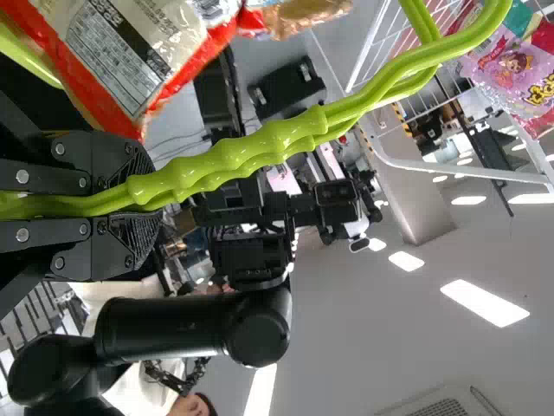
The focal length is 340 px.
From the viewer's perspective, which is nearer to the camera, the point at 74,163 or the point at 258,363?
the point at 74,163

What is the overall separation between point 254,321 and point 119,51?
28.9 centimetres

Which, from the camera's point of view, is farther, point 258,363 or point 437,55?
point 258,363

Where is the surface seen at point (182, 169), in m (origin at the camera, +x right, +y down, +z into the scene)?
(-0.038, -0.014, 0.138)

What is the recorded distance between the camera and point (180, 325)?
0.385 metres

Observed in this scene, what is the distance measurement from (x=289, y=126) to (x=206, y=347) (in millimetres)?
327

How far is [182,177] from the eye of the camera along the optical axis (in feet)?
0.453

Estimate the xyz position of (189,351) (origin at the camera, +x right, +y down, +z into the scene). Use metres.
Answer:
(-0.100, 0.167, 0.386)

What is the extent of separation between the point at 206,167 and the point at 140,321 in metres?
0.319

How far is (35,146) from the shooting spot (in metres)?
0.120

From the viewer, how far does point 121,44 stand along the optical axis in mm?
177

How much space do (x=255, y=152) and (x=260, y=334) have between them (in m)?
0.284

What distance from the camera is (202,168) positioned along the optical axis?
0.138m

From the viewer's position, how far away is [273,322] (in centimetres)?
37.1

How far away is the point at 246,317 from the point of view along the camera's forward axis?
1.218 ft

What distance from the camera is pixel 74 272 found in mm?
126
